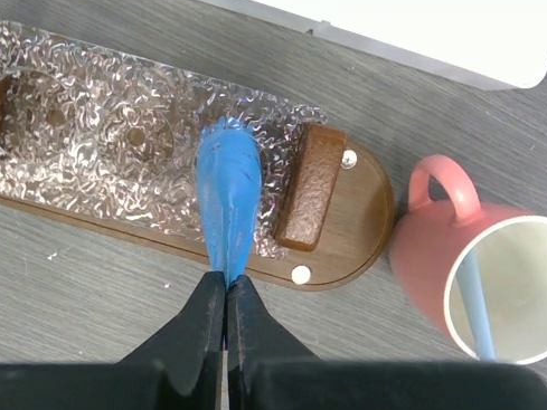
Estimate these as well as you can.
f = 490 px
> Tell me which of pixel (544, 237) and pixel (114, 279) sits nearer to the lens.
Pixel (544, 237).
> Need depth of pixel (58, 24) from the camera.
28.6 cm.
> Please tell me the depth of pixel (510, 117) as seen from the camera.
34.9 cm.
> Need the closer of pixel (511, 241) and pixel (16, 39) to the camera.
Pixel (16, 39).
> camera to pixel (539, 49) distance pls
29.8 cm.
